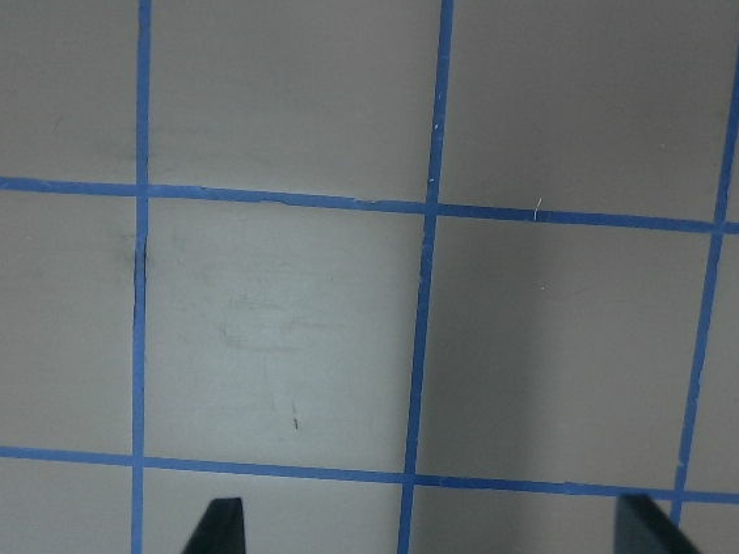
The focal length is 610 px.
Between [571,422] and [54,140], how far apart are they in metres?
0.497

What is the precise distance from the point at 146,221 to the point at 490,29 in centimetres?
32.2

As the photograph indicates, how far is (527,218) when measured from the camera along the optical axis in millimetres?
503

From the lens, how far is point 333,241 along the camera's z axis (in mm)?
509

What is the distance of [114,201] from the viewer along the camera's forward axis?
50.9 centimetres

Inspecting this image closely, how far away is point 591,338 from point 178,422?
1.196 ft

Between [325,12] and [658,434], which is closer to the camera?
[325,12]

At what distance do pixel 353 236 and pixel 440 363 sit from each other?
5.21 inches

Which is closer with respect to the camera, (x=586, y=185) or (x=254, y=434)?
(x=586, y=185)

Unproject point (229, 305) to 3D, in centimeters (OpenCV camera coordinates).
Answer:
(-11.9, 2.5, 51.7)

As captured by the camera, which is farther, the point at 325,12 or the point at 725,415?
the point at 725,415

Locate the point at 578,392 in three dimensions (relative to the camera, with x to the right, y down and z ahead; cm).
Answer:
(18.1, 10.0, 52.0)

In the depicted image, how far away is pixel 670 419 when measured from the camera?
52.1cm

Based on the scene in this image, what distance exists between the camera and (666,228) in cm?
50.2

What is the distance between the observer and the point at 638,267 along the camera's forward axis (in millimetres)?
506

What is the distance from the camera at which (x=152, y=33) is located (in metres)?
0.492

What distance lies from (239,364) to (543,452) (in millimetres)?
276

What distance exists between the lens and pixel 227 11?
1.604 ft

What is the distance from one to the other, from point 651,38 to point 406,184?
22.7cm

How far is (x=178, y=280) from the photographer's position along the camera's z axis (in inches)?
20.31

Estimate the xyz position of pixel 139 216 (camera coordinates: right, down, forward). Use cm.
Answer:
(-19.2, -5.0, 51.0)
